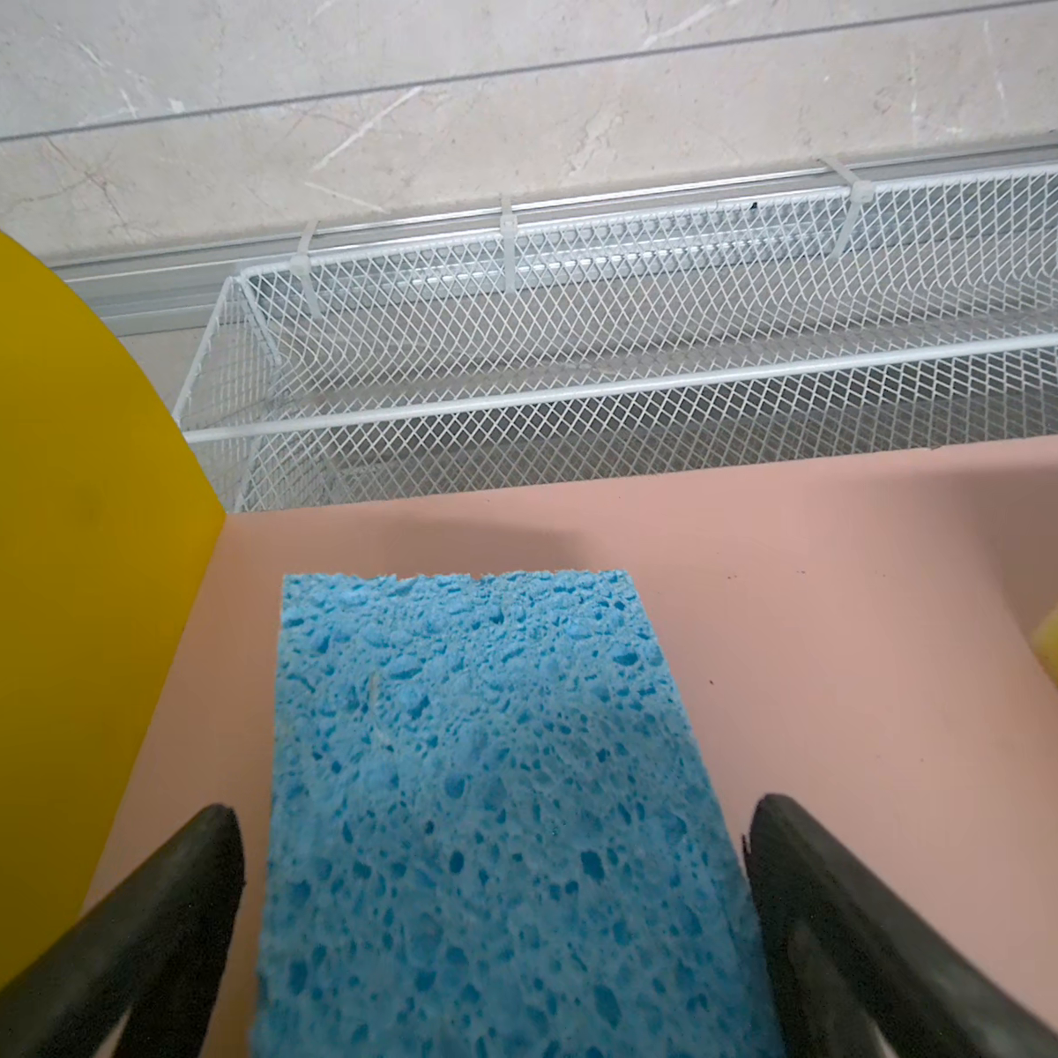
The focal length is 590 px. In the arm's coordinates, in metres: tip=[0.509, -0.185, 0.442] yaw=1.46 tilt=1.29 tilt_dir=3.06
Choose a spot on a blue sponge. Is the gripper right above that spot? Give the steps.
Blue sponge: pixel (507, 692)
Spot straight below the gripper: (497, 841)
Gap right in the picture ≈ 0.003 m
Gap up in the picture ≈ 0.019 m
Picture right, in the arm's axes = (cos(yaw), sin(yaw)) = (cos(1.46), sin(1.46)) = (0.111, 0.994)
Picture up, in the arm's axes = (-sin(yaw), cos(yaw)) = (-0.994, 0.111)
Move = gap right × picture right + gap up × picture up = 0.003 × (0.111, 0.994) + 0.019 × (-0.994, 0.111) = (-0.019, 0.005) m
Target = tip + move = (0.509, -0.185) + (-0.019, 0.005) = (0.490, -0.180) m
Distance to move = √((-0.019)² + 0.005²) = 0.01965 m
Lined up (within 0.02 m)? 0.01965 < 0.02, so yes
